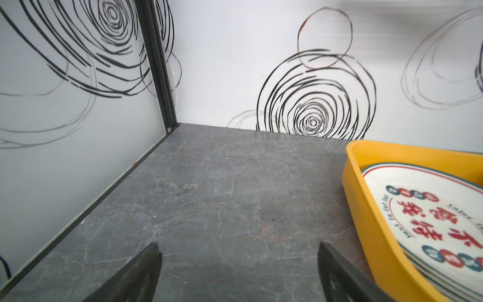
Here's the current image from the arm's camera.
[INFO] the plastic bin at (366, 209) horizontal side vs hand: right
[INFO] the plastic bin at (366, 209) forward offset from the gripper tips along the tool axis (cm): 8
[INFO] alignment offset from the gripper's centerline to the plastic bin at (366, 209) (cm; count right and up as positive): [15, -5]
